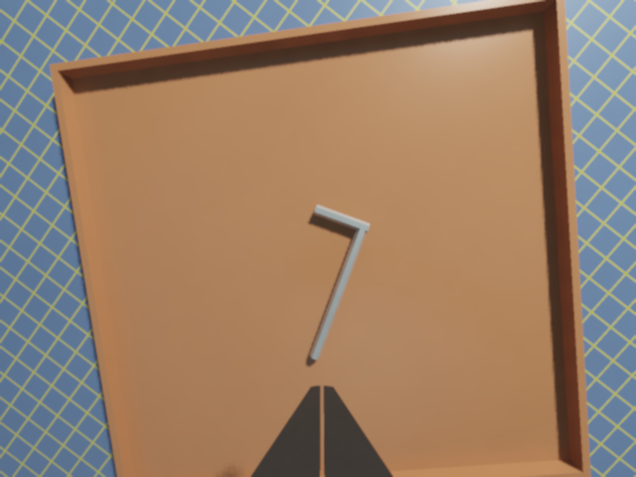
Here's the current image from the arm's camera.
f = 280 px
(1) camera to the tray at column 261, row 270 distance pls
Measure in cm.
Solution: 16.6 cm.
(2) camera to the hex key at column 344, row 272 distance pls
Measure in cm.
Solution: 15.9 cm.
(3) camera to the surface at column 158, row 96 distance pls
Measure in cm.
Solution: 16.2 cm.
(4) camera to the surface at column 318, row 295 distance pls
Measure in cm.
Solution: 16.6 cm.
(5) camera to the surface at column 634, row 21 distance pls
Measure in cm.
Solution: 15.2 cm.
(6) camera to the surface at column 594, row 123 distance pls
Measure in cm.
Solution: 15.6 cm.
